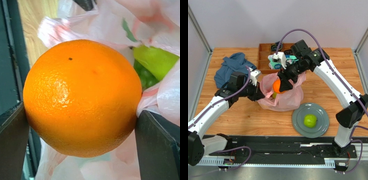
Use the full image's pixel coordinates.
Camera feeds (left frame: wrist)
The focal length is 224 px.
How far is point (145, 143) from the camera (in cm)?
8.9
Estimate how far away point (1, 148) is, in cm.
7.9
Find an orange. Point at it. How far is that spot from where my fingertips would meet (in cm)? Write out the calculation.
Where the fingertips would meet: at (80, 107), depth ≈ 14.9 cm
Orange: at (82, 97), depth ≈ 11.4 cm
Ahead = object depth − fingertip depth = 11.4 − 14.9 = -3.5 cm
Right of the fingertips ≈ 0.1 cm
Down from the fingertips ≈ -0.9 cm
Total distance = √(ahead² + right² + down²) = √((-3.5)² + 0.1² + (-0.9)²) = 3.6 cm
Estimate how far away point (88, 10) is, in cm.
23.4
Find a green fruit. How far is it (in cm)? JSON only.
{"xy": [156, 59], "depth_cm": 26.6}
